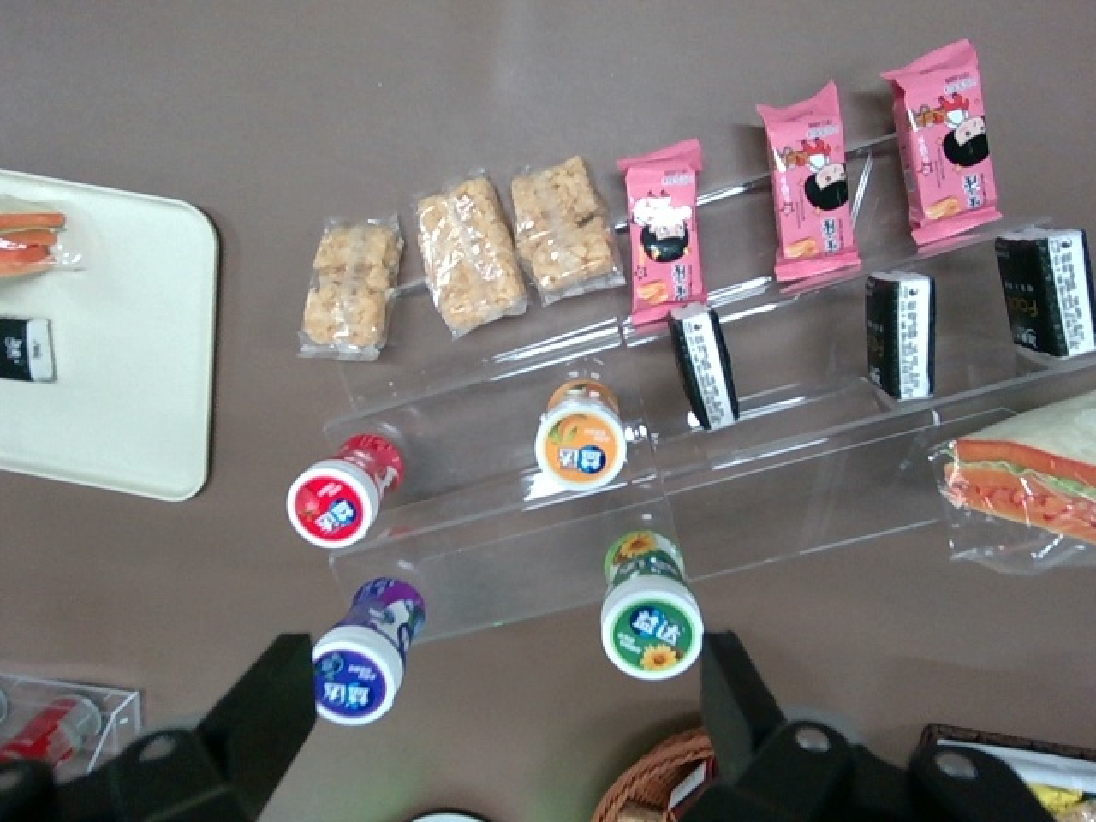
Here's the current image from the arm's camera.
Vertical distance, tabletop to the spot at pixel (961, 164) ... 7 centimetres
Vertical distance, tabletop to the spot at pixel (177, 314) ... 0 centimetres
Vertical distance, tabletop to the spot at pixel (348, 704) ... 23 centimetres
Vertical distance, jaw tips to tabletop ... 41 centimetres
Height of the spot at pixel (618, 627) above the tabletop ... 23 centimetres
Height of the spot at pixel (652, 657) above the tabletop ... 23 centimetres
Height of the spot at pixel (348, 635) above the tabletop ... 22 centimetres
